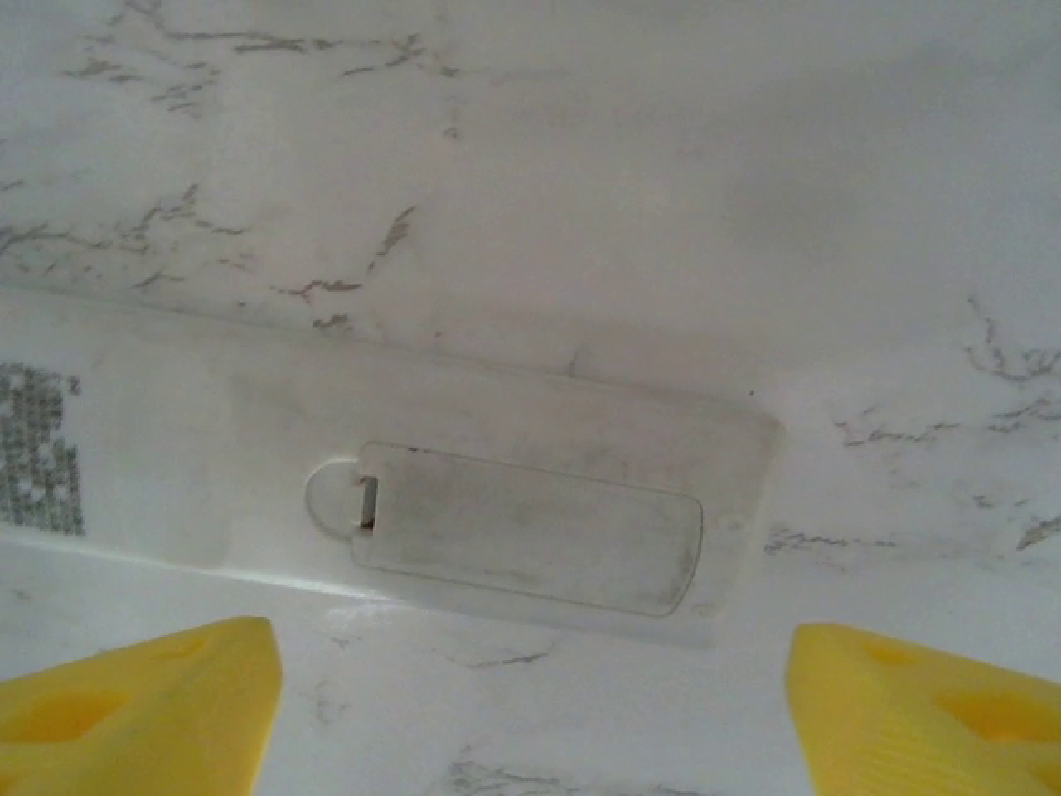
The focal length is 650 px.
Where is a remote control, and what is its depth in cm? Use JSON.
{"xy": [498, 498], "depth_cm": 11.5}
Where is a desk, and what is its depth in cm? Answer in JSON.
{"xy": [663, 166], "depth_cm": 11.6}
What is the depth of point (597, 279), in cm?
12.3
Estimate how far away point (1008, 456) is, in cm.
13.3
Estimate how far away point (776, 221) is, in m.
0.119
